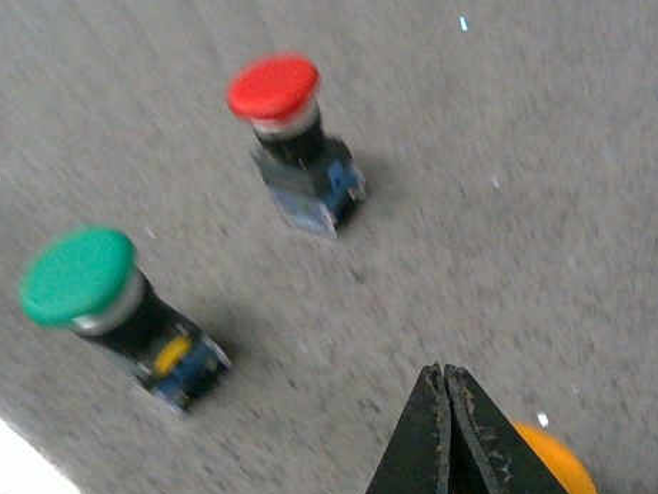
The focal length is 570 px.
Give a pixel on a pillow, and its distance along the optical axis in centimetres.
I can't find the pillow in this picture.
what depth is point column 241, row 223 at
Close to 30.1 centimetres.
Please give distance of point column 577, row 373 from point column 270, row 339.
Estimated: 12.6 centimetres.
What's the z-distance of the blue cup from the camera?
I can't answer that: there isn't a blue cup in the photo.
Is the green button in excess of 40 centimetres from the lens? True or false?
False.
